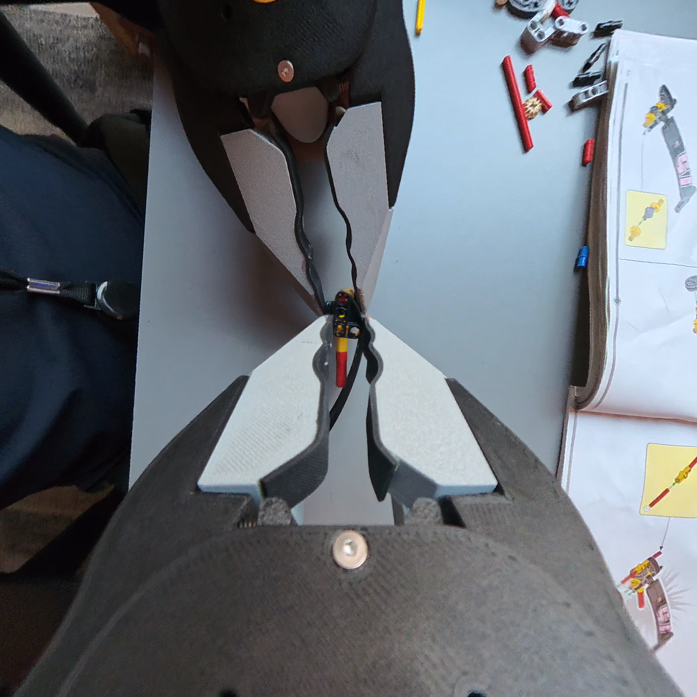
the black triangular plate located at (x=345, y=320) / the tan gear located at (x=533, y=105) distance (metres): 0.212
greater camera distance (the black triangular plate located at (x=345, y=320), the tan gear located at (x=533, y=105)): tan gear
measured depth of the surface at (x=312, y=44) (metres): 0.103
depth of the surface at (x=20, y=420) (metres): 0.202
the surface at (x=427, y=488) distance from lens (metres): 0.064
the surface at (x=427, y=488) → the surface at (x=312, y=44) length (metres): 0.146
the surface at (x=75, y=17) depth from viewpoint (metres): 0.812
